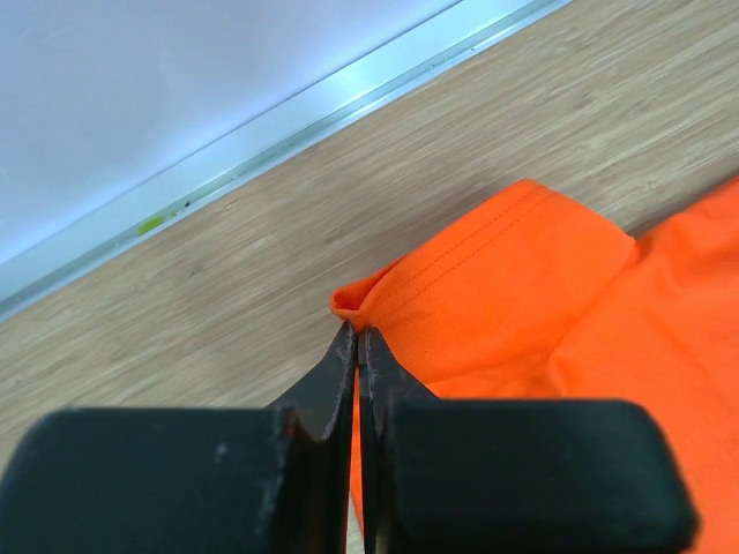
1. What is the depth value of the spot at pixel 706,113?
~23.1cm.
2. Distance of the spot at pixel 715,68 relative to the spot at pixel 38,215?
~38.3cm.
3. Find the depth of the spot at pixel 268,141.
~26.0cm.
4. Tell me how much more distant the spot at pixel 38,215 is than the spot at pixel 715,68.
~3.6cm.
